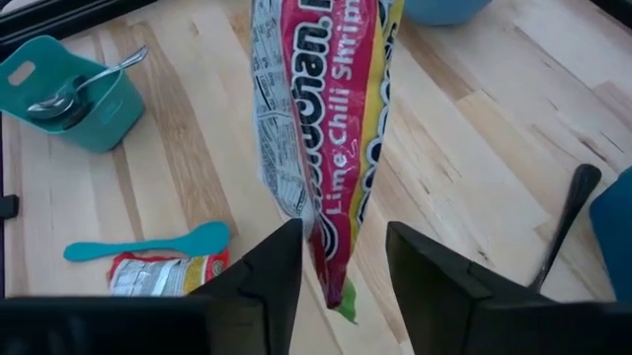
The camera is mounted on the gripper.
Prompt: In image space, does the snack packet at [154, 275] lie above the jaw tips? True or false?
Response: False.

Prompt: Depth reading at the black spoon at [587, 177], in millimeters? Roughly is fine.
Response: The black spoon at [587, 177] sits about 297 mm away.

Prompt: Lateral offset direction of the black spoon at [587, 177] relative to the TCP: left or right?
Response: Hmm, right.

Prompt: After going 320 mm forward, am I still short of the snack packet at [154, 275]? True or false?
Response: false

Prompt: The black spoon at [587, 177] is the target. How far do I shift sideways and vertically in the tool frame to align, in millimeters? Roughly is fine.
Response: To center the black spoon at [587, 177] on the tool axis, the gripper moves 242 mm right and 47 mm down.

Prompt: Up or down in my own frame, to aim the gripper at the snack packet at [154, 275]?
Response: In gripper coordinates, pointing straight at the snack packet at [154, 275] requires the gripper to move down.

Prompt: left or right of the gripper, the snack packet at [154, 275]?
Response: Going by the photo, left.

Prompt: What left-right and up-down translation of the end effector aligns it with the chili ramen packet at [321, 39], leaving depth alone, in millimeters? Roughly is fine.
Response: It needs 9 mm left and 60 mm up.

